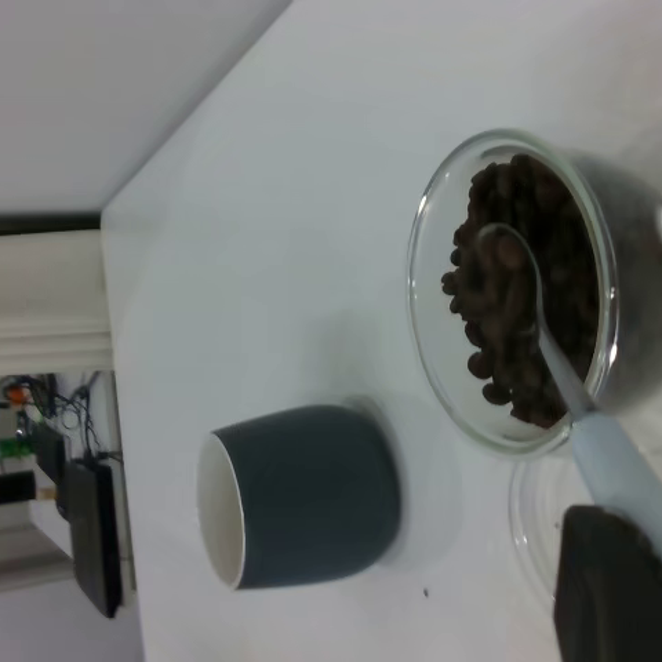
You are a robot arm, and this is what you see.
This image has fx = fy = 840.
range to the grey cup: 39.8 cm
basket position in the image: not in the image
